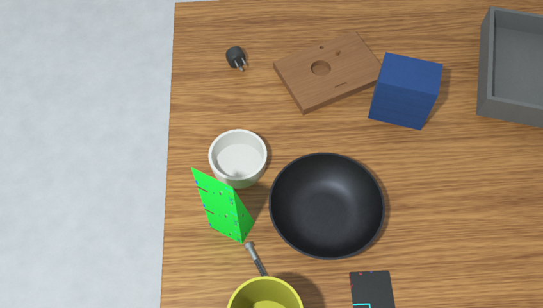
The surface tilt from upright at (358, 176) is 33 degrees.
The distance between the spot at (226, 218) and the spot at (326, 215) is 15.3 centimeters.
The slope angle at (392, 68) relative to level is 0 degrees.
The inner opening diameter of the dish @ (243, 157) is 7.6 centimeters.
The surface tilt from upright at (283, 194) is 42 degrees.
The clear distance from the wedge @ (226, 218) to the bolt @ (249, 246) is 0.5 centimeters.
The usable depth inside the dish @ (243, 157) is 3.1 centimeters.
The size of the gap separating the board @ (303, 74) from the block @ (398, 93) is 0.6 centimeters.
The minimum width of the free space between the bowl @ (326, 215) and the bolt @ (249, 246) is 4.2 centimeters.
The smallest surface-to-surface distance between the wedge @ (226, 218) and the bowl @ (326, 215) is 2.5 centimeters.
